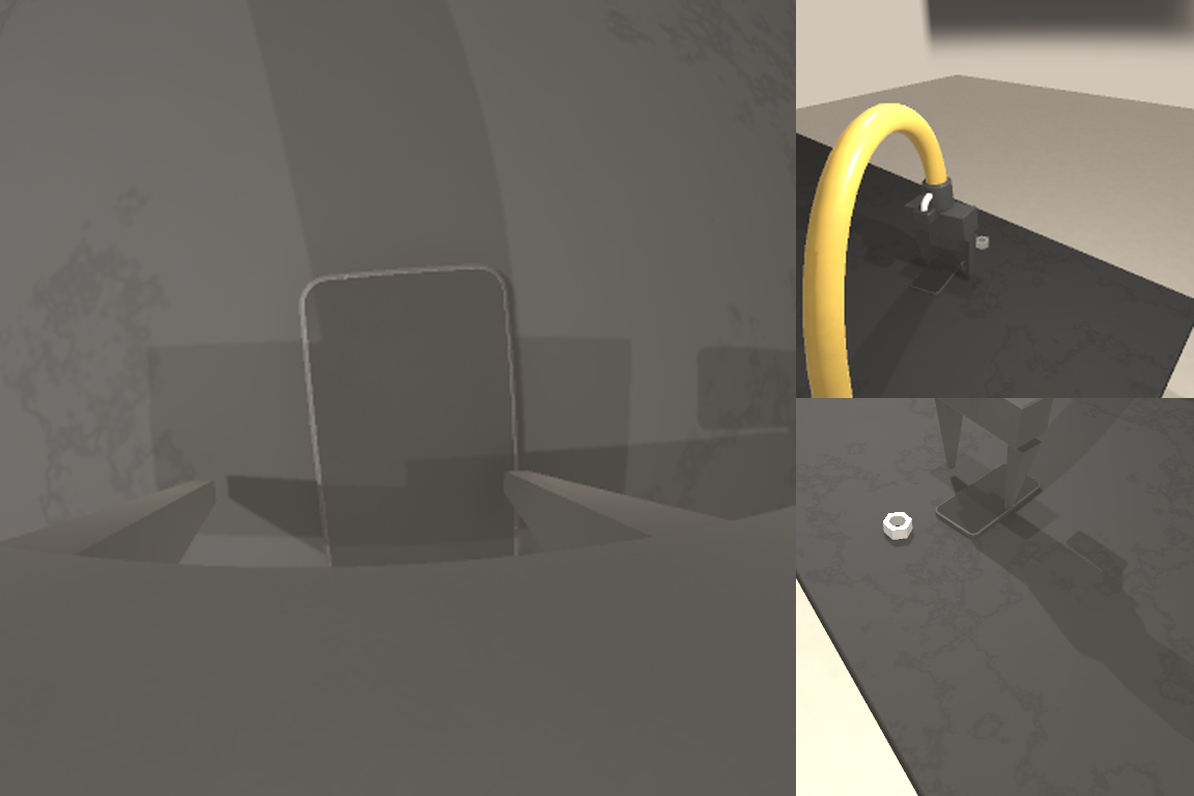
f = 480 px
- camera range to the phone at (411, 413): 16.8 centimeters.
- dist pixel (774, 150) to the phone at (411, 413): 23.4 centimeters.
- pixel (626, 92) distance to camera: 16.8 centimeters.
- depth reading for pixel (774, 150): 17.4 centimeters.
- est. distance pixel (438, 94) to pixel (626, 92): 8.8 centimeters.
